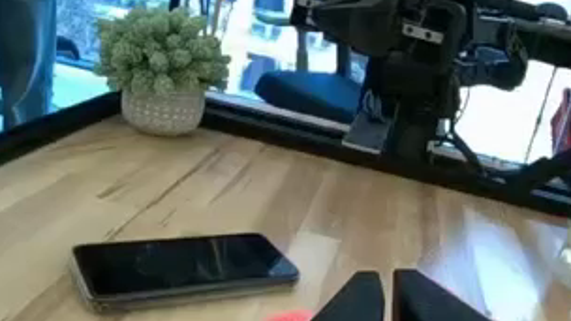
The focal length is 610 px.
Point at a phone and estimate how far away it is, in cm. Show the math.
Pixel: (183, 267)
Opposite edges: (77, 278), (291, 264)
Size in the image = √((291 − 77)² + (278 − 264)²) = 214 px
True size ≈ 15.3 cm
Distance from the camera = focal length × true size / size in the image = 610 × 15.3 / 214 = 43.6 cm
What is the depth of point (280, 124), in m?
0.793
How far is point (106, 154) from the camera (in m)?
0.622
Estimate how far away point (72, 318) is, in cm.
37.3
